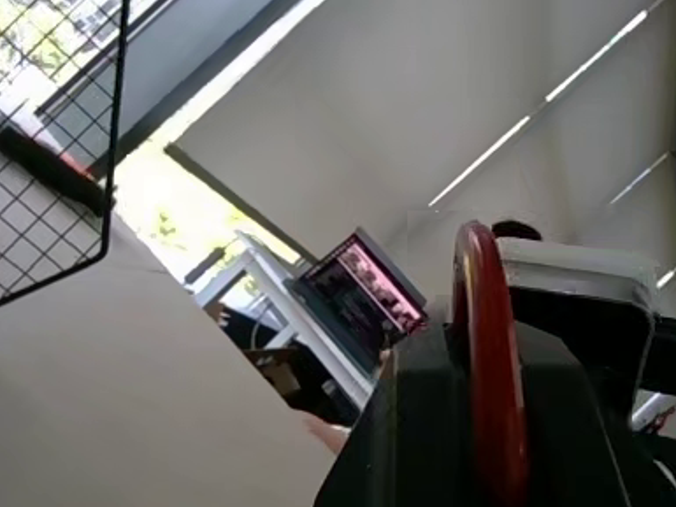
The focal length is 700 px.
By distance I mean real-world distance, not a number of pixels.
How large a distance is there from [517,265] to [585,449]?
3.89 inches

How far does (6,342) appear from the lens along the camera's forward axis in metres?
0.344

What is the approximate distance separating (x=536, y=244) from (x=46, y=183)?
513 millimetres

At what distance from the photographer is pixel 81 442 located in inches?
12.92

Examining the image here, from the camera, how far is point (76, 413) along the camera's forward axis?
0.345 m

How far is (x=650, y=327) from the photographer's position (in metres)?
0.133

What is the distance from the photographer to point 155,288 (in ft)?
1.986

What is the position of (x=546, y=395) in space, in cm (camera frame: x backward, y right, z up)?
(-6.8, 2.1, -1.4)

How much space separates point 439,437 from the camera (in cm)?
6.3

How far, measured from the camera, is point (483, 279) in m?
0.074

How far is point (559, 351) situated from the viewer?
74mm

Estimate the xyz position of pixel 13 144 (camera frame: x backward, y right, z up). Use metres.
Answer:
(-0.580, -0.254, 0.085)

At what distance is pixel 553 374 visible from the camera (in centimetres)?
7.0

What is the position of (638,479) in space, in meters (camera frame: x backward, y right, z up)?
(-0.059, 0.027, -0.021)
